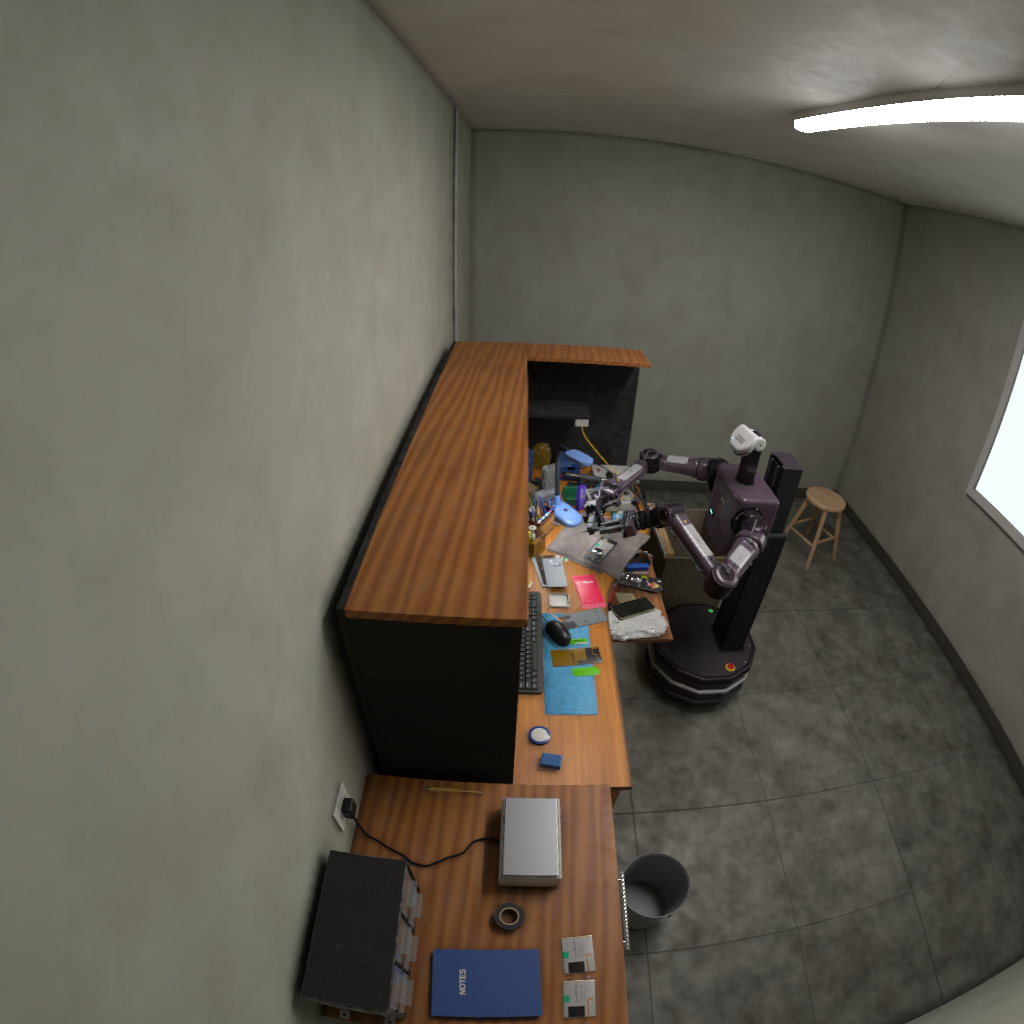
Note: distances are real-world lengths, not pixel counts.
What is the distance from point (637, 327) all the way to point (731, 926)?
332.9cm

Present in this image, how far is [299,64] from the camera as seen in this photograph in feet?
1.792

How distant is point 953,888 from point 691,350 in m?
3.491

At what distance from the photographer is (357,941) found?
66.8 centimetres

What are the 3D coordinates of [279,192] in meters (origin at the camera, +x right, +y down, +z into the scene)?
(-0.322, -0.442, 0.597)

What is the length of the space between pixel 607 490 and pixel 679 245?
197.1 centimetres

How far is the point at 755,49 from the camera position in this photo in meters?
0.829

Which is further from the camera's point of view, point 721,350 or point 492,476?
point 721,350

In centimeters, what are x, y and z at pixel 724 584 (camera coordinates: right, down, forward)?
(64.1, 21.9, 151.1)

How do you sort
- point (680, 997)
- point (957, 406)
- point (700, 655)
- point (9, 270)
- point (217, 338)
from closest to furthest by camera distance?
point (9, 270), point (217, 338), point (680, 997), point (700, 655), point (957, 406)

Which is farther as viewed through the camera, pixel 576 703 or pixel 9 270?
pixel 576 703

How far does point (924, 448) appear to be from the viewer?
2.794 metres

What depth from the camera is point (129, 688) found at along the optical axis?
0.375m

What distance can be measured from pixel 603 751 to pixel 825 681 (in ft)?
5.887

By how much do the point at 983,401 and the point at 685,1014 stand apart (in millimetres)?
3357

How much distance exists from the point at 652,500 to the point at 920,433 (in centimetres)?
204.7

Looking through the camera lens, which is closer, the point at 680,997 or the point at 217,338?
the point at 217,338

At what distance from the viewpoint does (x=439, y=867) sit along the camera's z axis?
96.9 cm

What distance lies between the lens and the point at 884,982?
1072mm

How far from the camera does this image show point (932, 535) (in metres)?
2.706

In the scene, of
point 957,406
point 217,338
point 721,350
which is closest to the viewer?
point 217,338

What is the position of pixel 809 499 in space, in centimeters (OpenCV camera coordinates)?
(194.4, -8.2, 311.2)

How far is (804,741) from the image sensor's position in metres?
2.100
